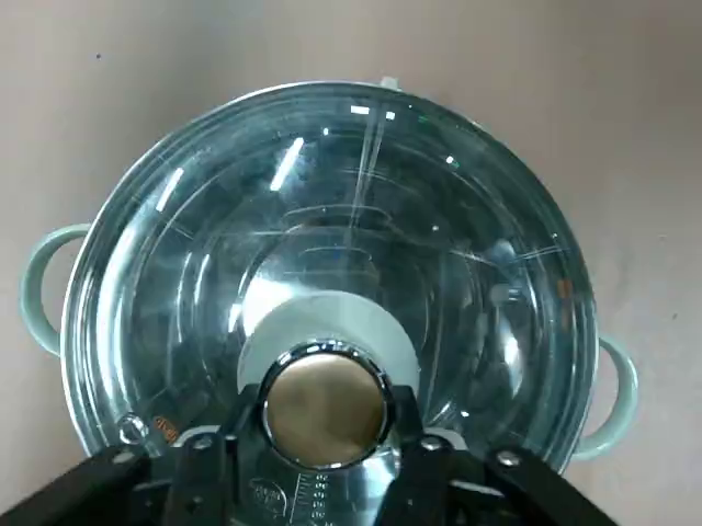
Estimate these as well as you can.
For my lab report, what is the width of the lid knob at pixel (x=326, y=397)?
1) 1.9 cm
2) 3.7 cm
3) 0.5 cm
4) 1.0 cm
2
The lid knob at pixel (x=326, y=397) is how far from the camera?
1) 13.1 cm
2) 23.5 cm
1
